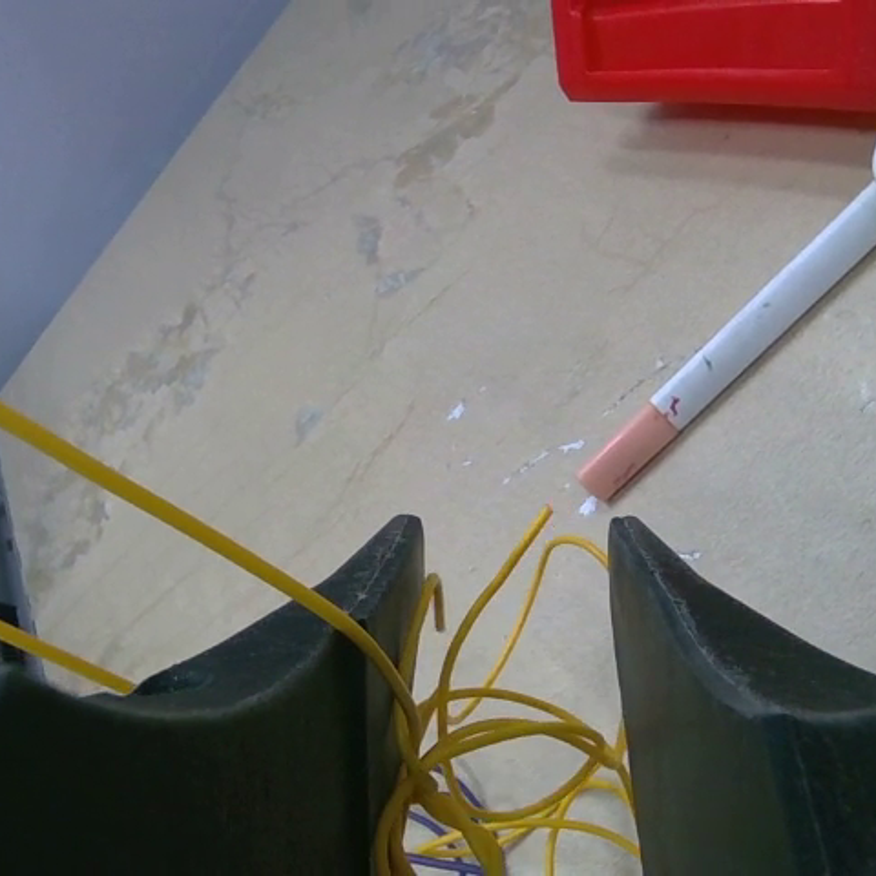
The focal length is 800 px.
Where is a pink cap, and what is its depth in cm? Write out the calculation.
Position in the image: (646, 433)
Edge pixels: (589, 491), (664, 416)
Size in pixels = √((664 - 589)² + (491 - 416)²) = 106 px
Real size ≈ 3.0 cm
Distance = focal length · real size / size in pixels = 800 · 3.0 / 106 = 22.6 cm
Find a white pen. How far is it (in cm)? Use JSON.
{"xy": [855, 232], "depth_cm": 21.0}
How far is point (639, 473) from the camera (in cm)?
22.9
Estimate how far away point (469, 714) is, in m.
0.229
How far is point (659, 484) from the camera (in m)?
0.224
